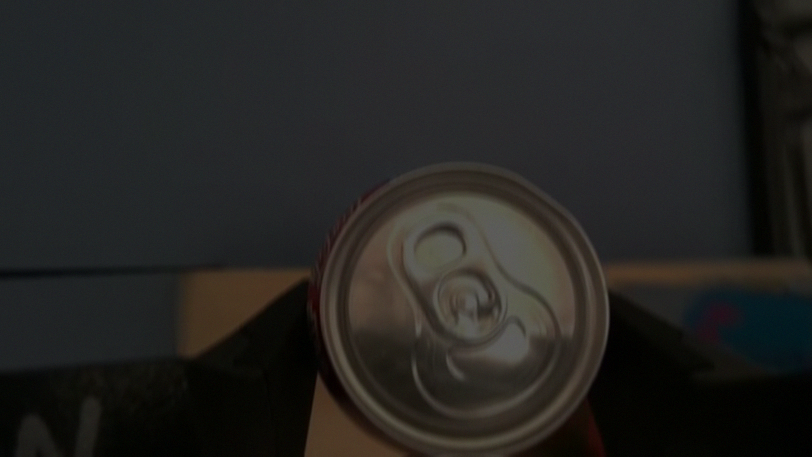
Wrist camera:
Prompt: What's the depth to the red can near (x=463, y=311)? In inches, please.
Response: I'd say 2.9 inches.

